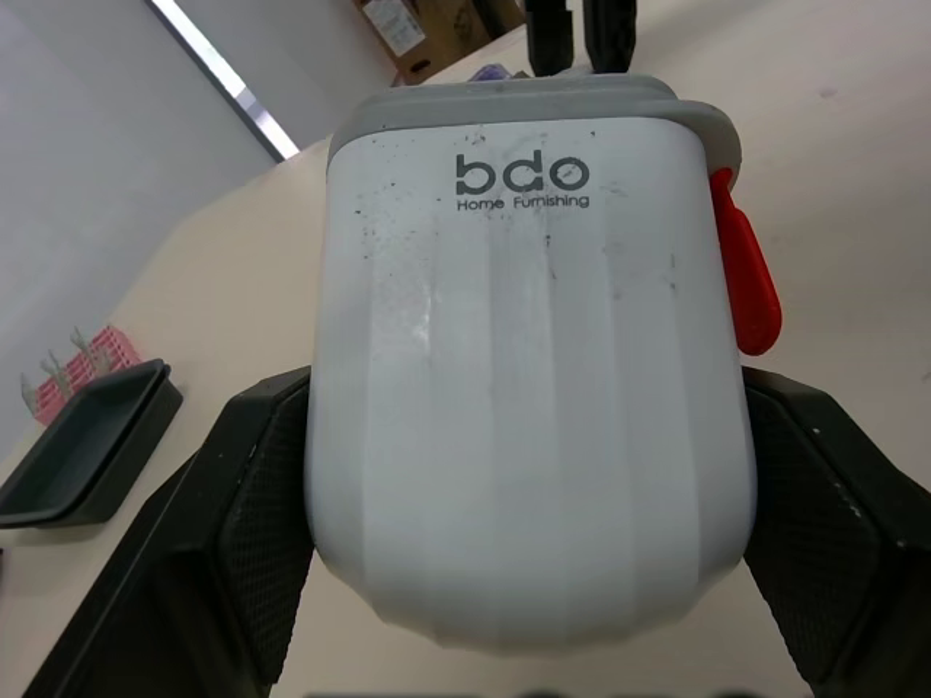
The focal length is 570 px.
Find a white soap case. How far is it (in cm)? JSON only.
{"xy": [524, 409], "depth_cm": 6.9}
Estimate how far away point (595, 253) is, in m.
0.075
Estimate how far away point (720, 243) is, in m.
0.094
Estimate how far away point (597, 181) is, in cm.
8.0
